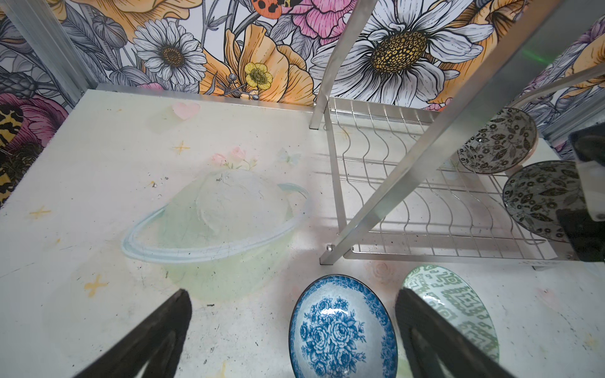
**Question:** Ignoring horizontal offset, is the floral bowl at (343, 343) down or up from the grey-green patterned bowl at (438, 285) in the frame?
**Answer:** down

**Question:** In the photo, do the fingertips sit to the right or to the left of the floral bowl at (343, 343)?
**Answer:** left

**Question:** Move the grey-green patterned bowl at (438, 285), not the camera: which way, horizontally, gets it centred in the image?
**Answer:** left

